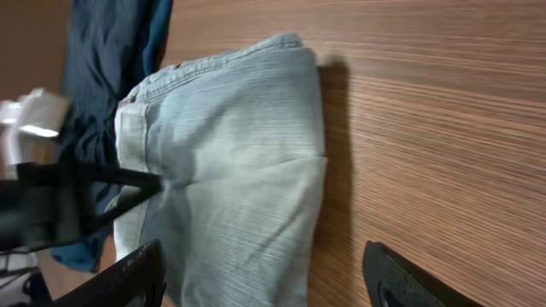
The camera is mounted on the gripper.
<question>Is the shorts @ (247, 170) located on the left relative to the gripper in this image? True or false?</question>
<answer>True.</answer>
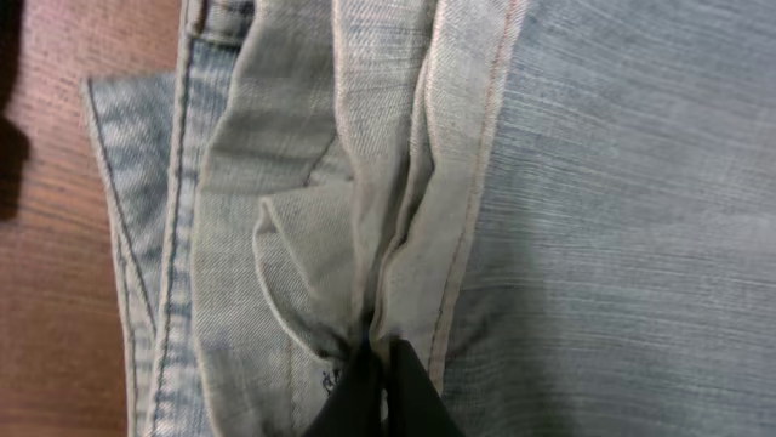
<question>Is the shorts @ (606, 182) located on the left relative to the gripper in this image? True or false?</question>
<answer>False.</answer>
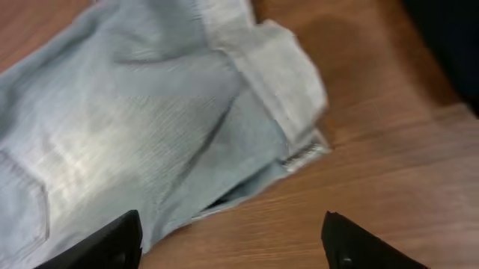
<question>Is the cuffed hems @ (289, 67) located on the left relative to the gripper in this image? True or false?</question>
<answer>False.</answer>
